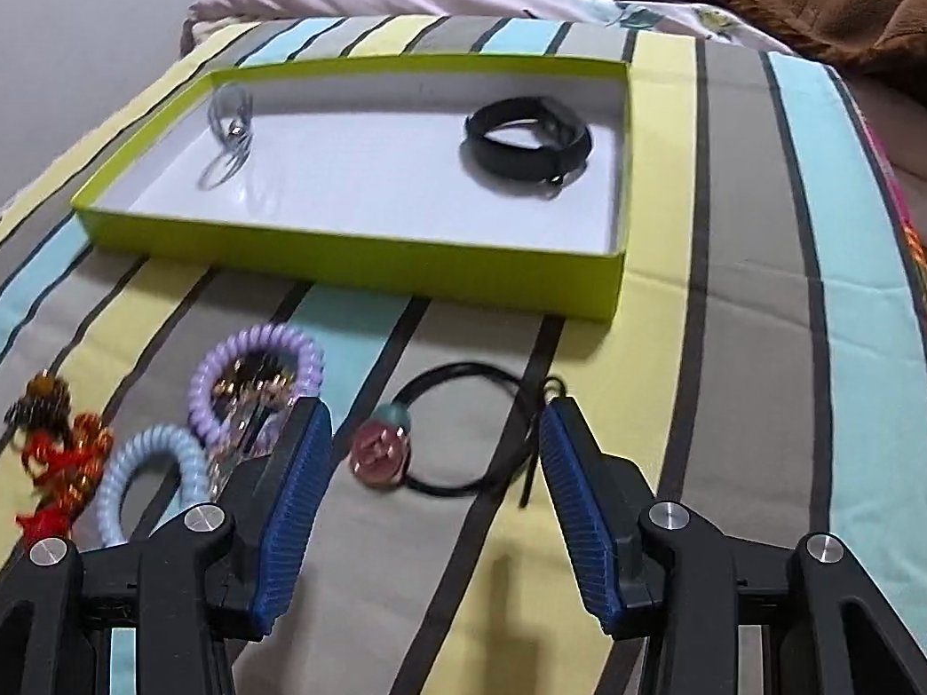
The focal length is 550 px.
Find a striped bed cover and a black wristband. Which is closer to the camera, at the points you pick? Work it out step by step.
Striped bed cover: at (437, 679), depth: about 11.5 cm
Black wristband: at (560, 158), depth: about 23.5 cm
Depths: 11.5 < 23.5
Closer: striped bed cover
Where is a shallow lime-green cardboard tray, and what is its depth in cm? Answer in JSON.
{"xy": [481, 274], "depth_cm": 18.9}
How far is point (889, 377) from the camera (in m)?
0.142
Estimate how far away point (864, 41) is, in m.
0.366
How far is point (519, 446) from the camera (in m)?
0.162
